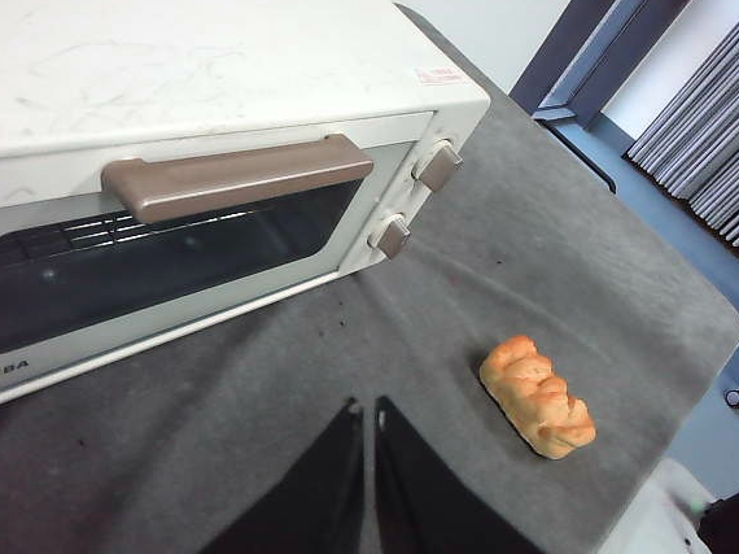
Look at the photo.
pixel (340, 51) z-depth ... 0.351 m
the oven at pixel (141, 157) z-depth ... 0.239 m
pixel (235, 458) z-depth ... 0.376 m
